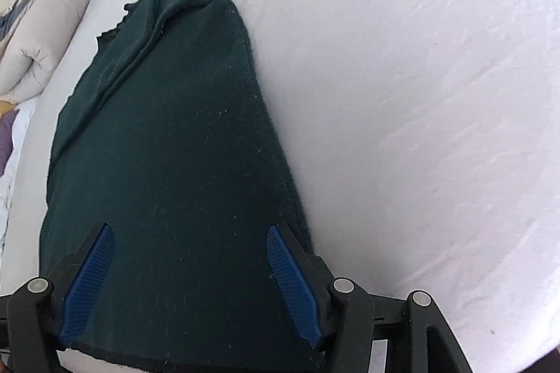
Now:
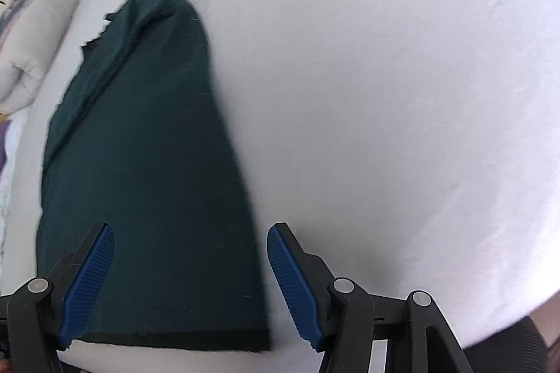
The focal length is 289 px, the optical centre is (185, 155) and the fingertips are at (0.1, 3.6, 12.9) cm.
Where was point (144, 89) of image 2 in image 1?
[170, 85]
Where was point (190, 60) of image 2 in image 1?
[228, 55]
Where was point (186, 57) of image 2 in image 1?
[223, 52]
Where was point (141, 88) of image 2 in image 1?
[166, 83]
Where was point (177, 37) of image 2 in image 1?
[211, 30]
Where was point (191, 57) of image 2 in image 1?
[229, 52]
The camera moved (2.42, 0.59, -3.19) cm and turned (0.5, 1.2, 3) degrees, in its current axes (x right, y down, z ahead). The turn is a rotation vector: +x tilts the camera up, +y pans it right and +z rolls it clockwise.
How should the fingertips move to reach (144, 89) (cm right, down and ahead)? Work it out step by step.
Match in image 1: (170, 85)
Lens distortion: too large to triangulate
Depth by eye ≈ 34.8 cm
Right of the camera ≈ -5.2 cm
Down from the camera ≈ -8.2 cm
From the fingertips = (right, down, depth) - fingertips = (-5.2, -8.2, 34.8) - (0.1, 3.6, 12.9) = (-5.3, -11.8, 21.9) cm
Would the fingertips close on that exact spot? no
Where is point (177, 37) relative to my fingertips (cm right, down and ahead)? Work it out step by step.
Match in image 1: (211, 30)
Lens distortion: too large to triangulate
Depth by eye ≈ 32.4 cm
Right of the camera ≈ -1.0 cm
Down from the camera ≈ -14.1 cm
From the fingertips = (right, down, depth) - fingertips = (-1.0, -14.1, 32.4) - (0.1, 3.6, 12.9) = (-1.1, -17.7, 19.5) cm
Would the fingertips close on that exact spot? no
